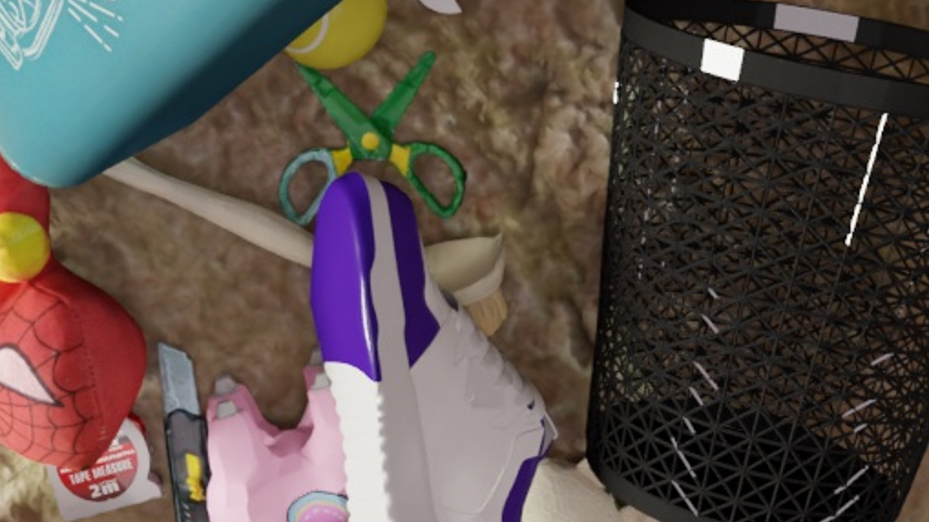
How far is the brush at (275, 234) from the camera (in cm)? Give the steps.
Edge pixels: (110, 168), (507, 315)
Actual size across the line of sight ≈ 23.3 cm
Size in the image = √((507 - 110)² + (315 - 168)²) = 423 px
Focal length ≈ 1670 px
Distance from the camera = focal length · actual size / size in the image = 1670 · 23.3 / 423 = 92.0 cm
